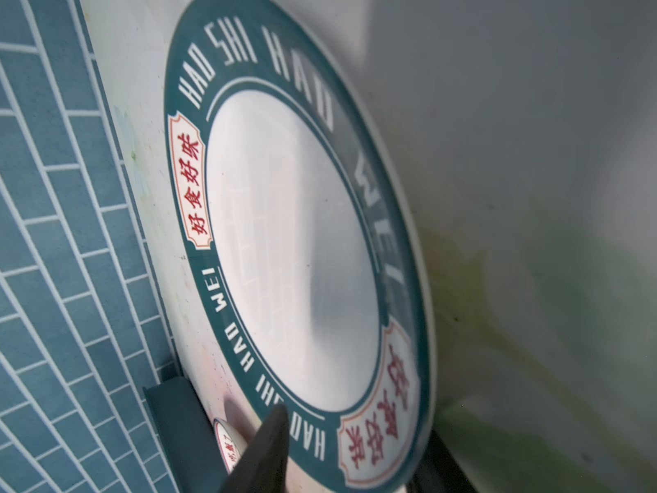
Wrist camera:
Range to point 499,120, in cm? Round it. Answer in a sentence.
Point 499,120 has a depth from the camera of 5 centimeters.
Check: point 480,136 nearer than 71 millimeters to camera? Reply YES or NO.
YES.
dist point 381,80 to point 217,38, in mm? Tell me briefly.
Straight-line distance, point 381,80 to point 217,38: 58 millimeters.
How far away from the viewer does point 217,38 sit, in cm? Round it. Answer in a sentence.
Measured from the camera, point 217,38 is 9 centimeters away.
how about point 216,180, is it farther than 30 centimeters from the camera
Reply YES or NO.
NO.
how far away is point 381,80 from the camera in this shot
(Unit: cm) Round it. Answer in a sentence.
In this image, the depth of point 381,80 is roughly 6 centimeters.
